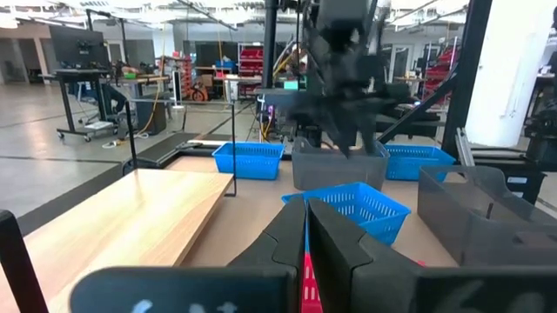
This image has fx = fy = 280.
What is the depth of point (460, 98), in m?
0.737
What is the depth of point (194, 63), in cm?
373.1
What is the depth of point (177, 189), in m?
0.480
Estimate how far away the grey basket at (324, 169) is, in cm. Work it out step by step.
Real span ≈ 19.0 cm
Edge pixels: (292, 163), (387, 163)
Span in pixels = 387 - 292 = 95 px
Depth = focal length · real span / span in pixels = 280 · 19.0 / 95 = 56.0 cm
